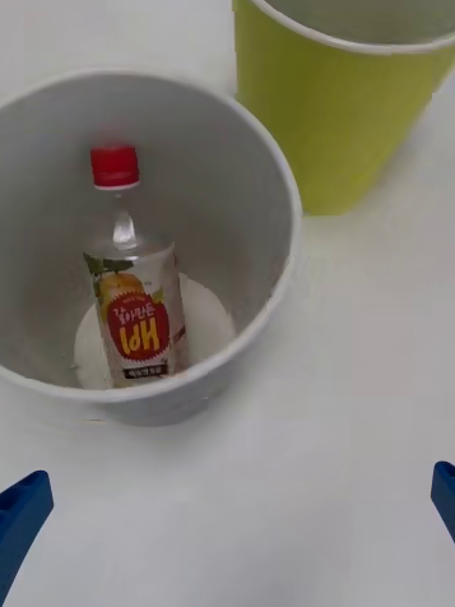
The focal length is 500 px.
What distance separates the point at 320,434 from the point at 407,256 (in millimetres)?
214

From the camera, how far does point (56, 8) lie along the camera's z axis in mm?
621

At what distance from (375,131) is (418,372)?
0.23 m

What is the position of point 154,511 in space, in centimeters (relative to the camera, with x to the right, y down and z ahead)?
(-6.4, 18.4, 43.1)

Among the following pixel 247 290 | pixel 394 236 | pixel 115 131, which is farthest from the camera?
pixel 394 236

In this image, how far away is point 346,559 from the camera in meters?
0.42

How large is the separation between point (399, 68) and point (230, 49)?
33.1cm

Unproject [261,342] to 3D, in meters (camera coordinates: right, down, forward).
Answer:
(0.034, 0.039, 0.492)

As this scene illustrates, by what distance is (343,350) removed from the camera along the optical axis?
19.40 inches

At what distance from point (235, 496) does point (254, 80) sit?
1.143ft

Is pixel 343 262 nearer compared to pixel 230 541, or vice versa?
pixel 230 541

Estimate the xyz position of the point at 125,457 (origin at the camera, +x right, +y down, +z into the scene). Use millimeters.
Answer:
(-92, 139, 448)

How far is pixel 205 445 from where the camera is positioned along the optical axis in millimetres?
455

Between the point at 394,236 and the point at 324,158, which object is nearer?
the point at 324,158

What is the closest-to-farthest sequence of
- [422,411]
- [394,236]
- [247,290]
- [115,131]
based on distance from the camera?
[115,131]
[247,290]
[422,411]
[394,236]

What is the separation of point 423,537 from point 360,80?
1.251ft

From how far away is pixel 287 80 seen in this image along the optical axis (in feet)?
1.21

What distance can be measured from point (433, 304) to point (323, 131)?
0.735ft

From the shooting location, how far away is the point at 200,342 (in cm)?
47.2

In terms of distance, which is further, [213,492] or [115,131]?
[213,492]

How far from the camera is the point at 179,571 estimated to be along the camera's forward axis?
1.359 ft

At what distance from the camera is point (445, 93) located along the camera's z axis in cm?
61.8

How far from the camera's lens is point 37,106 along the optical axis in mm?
308
